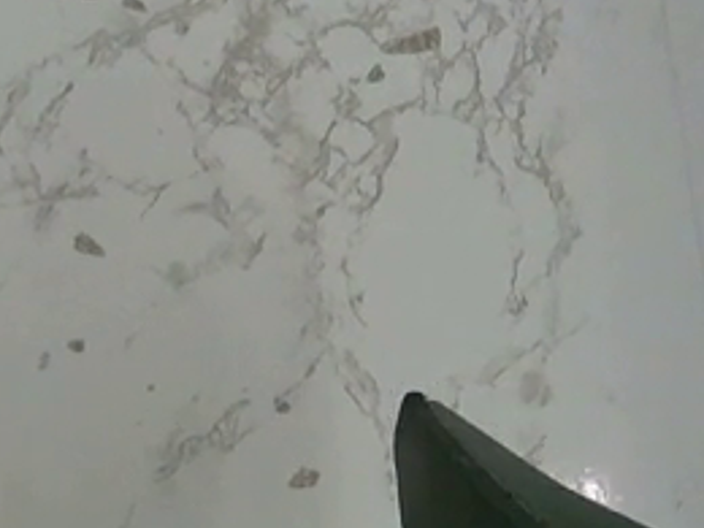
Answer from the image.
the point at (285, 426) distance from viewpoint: 35.1cm
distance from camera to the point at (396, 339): 37.4cm
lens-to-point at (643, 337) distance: 41.3cm
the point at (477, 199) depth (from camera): 40.1cm
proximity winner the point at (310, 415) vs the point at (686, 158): The point at (310, 415)
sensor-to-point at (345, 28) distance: 39.7cm
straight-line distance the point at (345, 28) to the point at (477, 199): 7.9cm
